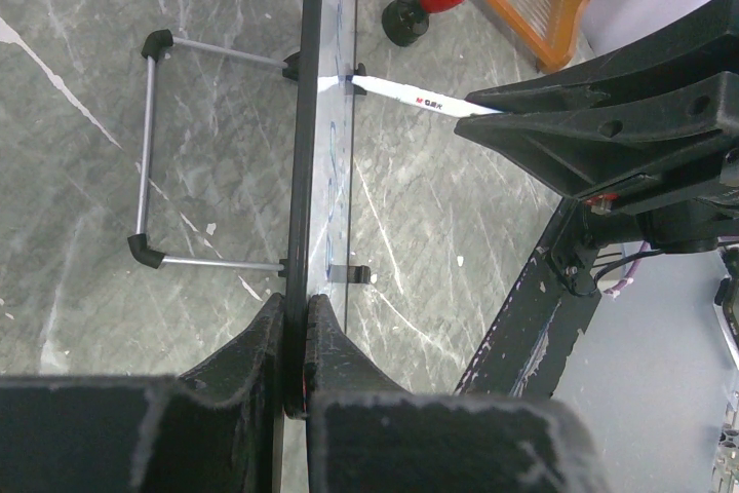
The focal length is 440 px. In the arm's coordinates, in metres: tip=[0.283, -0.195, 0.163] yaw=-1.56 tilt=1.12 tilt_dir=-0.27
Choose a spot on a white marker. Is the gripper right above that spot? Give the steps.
White marker: pixel (414, 97)
Where the gripper would land: (184, 309)
Offset right in the image ~ 0.089 m
Offset up in the image ~ 0.117 m
Image right, in the arm's axes = (cos(yaw), sin(yaw)) = (cos(-1.56), sin(-1.56)) = (0.011, -1.000)
Image up, in the arm's axes = (-sin(yaw), cos(yaw)) = (1.000, 0.011)
Move = offset right * image right + offset up * image up = 0.089 * (0.011, -1.000) + 0.117 * (1.000, 0.011) = (0.118, -0.088) m
Goal = tip + move = (0.283, -0.195) + (0.118, -0.088) = (0.401, -0.283) m
Length of the move = sqrt(0.118**2 + (-0.088)**2) = 0.147 m
Lined up (within 0.02 m)? 0.147 >= 0.02, so no
